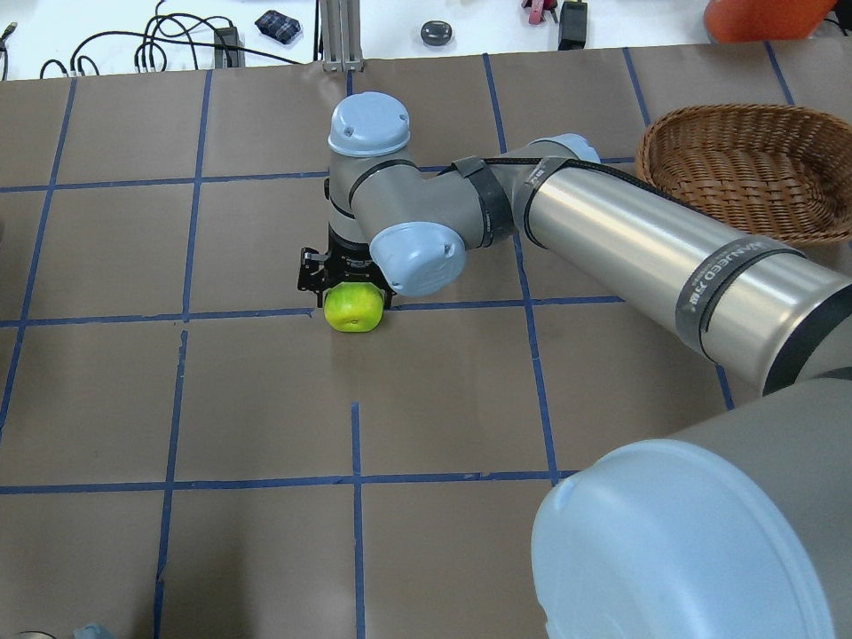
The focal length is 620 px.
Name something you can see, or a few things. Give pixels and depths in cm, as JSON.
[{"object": "wicker basket", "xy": [806, 177], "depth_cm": 91.3}, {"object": "red small tool", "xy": [535, 9], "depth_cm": 120.5}, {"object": "orange cylinder container", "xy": [725, 21], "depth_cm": 110.8}, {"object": "aluminium frame post", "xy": [341, 28], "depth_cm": 99.1}, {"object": "black power adapter", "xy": [573, 15], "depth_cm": 117.6}, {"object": "blue checkered pouch", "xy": [284, 28], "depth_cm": 120.8}]
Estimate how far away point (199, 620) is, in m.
0.727
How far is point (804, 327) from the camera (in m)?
0.299
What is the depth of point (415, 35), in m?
1.200
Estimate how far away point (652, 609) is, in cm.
19.9
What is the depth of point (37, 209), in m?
0.988
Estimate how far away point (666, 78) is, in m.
1.030
